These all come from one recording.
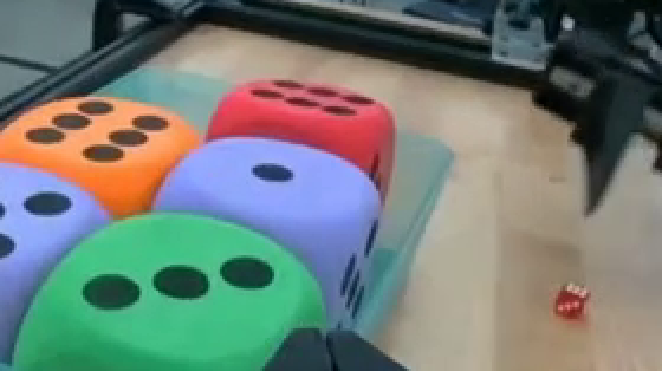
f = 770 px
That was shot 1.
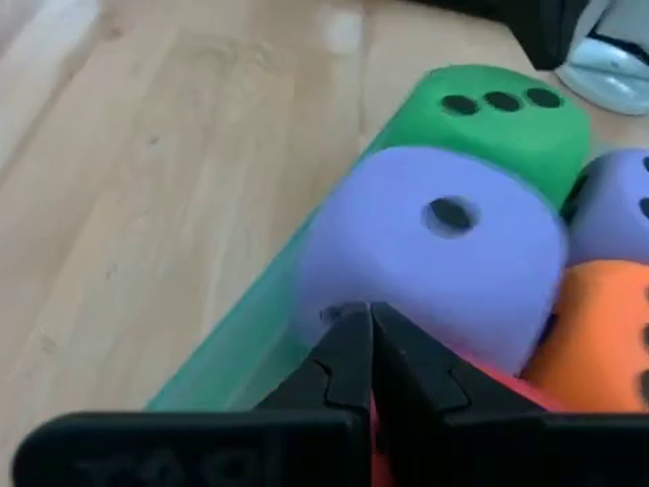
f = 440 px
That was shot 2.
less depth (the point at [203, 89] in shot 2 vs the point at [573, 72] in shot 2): the point at [203, 89] in shot 2
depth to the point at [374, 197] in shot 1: 303 mm
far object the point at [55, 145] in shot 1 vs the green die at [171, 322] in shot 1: the point at [55, 145] in shot 1
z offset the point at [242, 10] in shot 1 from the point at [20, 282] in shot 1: 526 mm
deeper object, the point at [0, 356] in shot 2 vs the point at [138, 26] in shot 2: the point at [138, 26] in shot 2
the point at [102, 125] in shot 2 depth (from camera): 188 mm
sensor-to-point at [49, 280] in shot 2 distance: 154 mm
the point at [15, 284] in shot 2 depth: 151 mm
